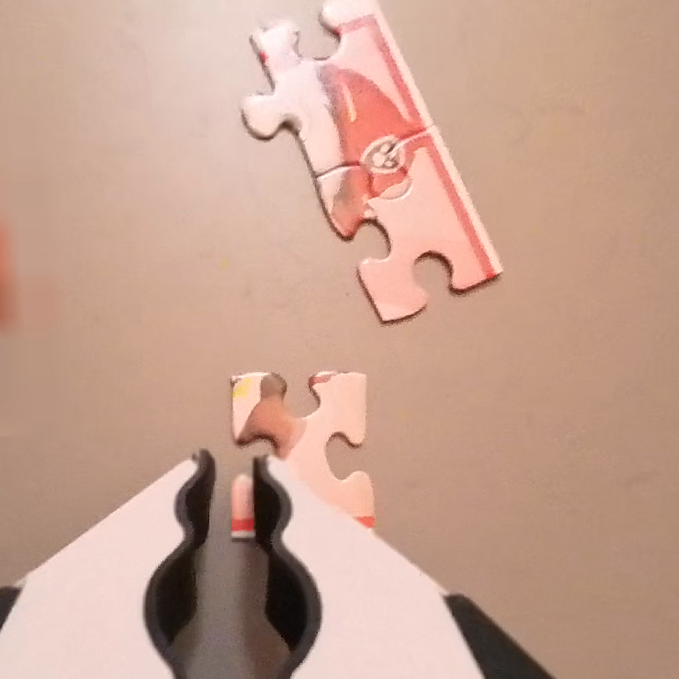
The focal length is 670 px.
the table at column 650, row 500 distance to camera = 17.7 cm
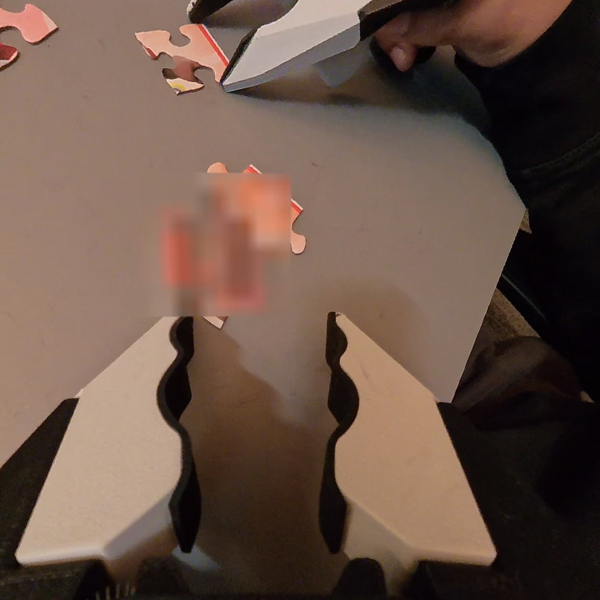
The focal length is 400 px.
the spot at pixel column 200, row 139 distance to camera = 18.8 cm
